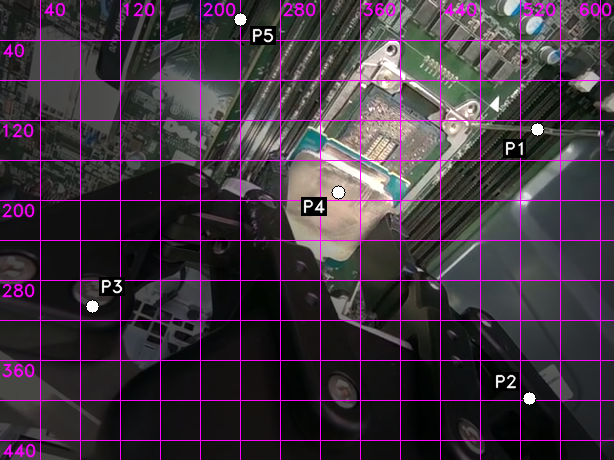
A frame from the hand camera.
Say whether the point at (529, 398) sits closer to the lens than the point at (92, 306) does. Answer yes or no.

No

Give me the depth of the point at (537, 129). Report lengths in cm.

Around 20.6 cm

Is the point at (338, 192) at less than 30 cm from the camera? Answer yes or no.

Yes

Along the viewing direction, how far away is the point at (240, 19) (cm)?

Around 17.9 cm

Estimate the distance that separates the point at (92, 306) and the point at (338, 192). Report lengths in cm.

Around 9.9 cm

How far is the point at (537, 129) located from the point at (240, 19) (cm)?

Around 16.6 cm

